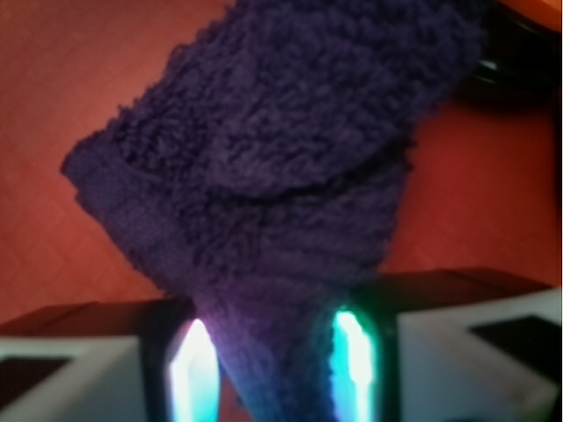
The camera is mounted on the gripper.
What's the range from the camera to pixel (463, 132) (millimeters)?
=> 77 mm
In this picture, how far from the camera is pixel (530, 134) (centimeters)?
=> 8 cm
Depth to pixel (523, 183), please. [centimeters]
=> 7 cm
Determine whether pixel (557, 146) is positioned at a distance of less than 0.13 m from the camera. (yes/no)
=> yes
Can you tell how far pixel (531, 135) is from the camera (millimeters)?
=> 78 mm
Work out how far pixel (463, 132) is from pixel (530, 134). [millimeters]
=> 23 mm
